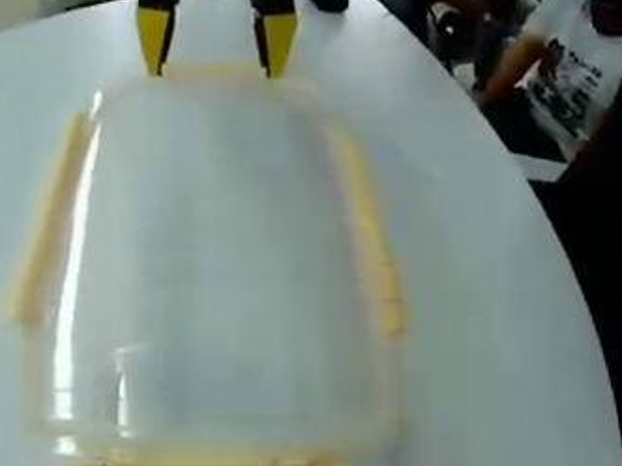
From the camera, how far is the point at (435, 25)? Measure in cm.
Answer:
The distance from the camera to the point at (435, 25) is 105.7 cm.
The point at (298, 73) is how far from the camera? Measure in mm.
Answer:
From where the picture was taken, the point at (298, 73) is about 424 mm away.
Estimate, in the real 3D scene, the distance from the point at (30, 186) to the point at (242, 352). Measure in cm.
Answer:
The point at (30, 186) and the point at (242, 352) sit about 25.7 cm from each other.
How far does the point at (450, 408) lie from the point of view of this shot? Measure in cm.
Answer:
In this image, the depth of the point at (450, 408) is roughly 23.6 cm.
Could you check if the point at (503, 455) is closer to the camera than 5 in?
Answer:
No
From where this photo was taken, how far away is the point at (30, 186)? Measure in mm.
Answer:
In this image, the depth of the point at (30, 186) is roughly 285 mm.
